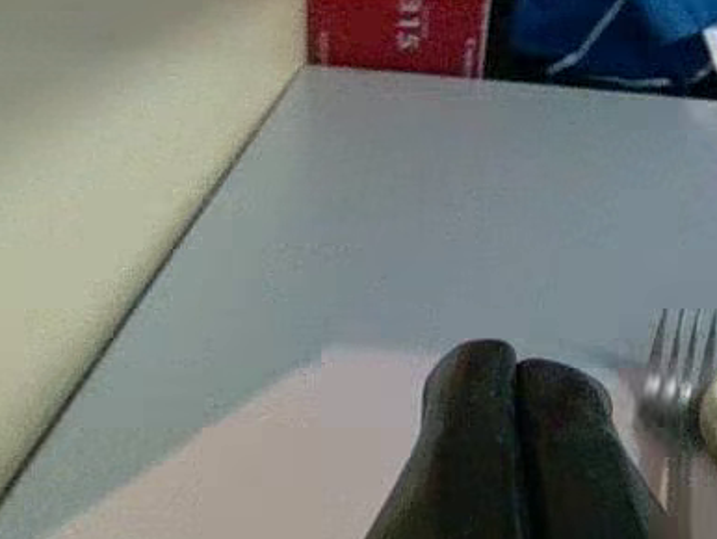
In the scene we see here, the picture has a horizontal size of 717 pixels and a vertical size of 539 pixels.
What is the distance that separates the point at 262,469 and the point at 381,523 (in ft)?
0.62

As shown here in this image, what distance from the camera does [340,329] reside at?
32.4 cm

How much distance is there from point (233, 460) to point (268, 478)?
1.6 centimetres

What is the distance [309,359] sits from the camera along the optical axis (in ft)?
1.00

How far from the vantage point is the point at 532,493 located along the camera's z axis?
0.07 metres

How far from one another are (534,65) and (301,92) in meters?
0.29

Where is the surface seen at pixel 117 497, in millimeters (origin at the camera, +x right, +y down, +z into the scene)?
(-75, 72, 243)

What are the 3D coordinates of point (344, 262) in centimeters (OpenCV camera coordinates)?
(-0.6, -0.2, 37.5)

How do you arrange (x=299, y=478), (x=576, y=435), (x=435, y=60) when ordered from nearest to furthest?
(x=576, y=435) < (x=299, y=478) < (x=435, y=60)

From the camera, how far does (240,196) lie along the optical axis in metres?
0.44

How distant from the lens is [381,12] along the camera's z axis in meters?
0.68

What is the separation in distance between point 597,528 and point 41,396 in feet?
0.85

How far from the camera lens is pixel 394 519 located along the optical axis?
0.07 m

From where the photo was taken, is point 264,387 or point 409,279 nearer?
point 264,387

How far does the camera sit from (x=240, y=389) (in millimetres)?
289

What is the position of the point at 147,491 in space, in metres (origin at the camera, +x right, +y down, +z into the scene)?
(-0.067, 0.071, 0.245)

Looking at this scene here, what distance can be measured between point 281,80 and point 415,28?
148 mm

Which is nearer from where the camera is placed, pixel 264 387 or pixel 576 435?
pixel 576 435

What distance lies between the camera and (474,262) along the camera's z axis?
1.221 ft

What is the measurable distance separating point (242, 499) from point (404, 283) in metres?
0.15

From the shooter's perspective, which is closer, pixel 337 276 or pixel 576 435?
pixel 576 435

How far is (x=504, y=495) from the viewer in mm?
65

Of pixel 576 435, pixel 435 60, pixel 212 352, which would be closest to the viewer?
pixel 576 435
